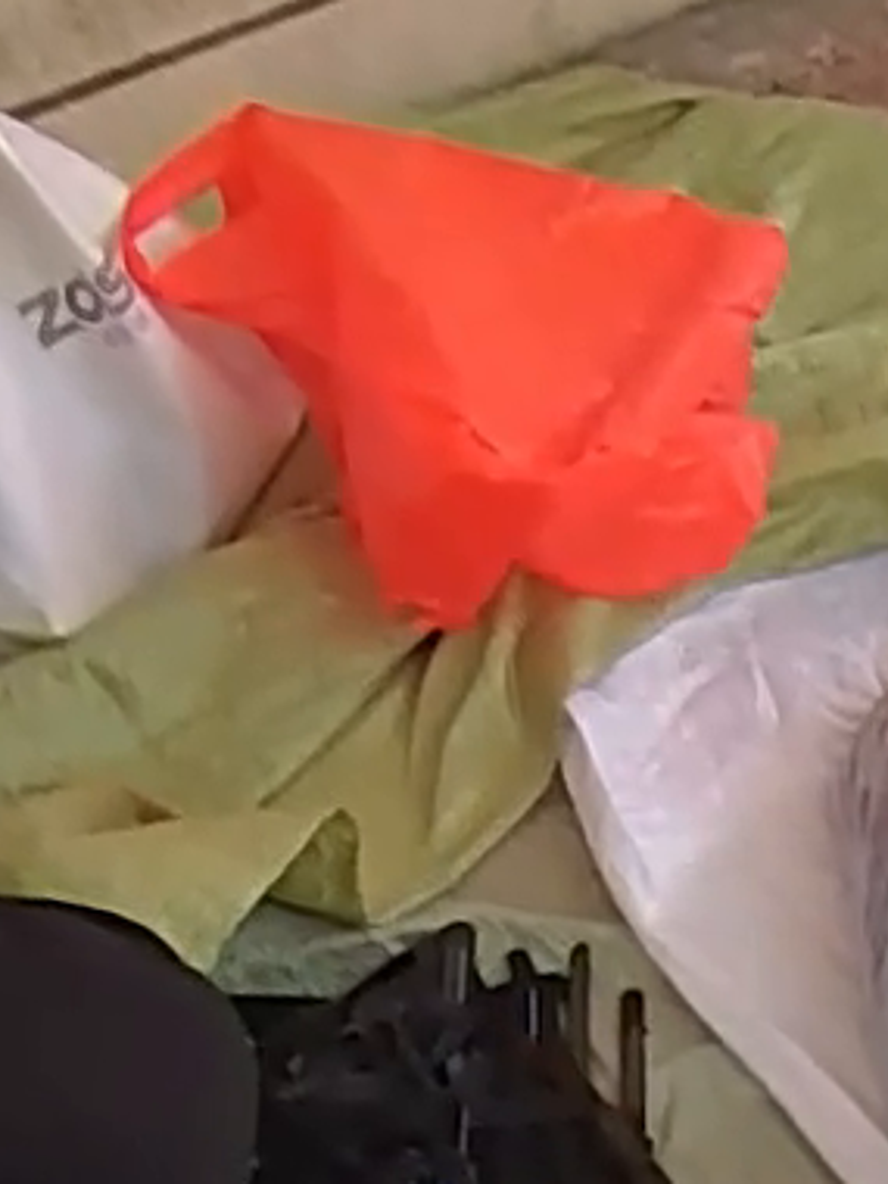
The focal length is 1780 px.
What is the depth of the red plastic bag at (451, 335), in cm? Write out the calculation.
Endpoints: (119, 257), (787, 257)
True size ≈ 35.3 cm
Size in the image = 787 - 119 = 668 px
Depth = focal length × true size / size in the image = 1780 × 35.3 / 668 = 94.1 cm
